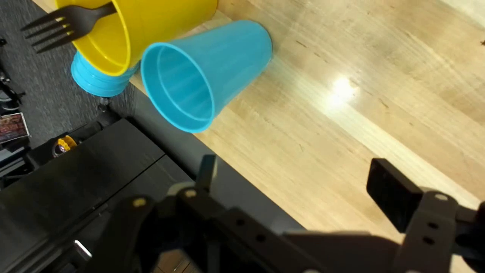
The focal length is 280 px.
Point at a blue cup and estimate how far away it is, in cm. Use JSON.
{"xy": [239, 64], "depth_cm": 22.5}
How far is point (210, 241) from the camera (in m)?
0.09
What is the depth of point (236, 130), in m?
0.38
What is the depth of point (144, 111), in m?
2.38
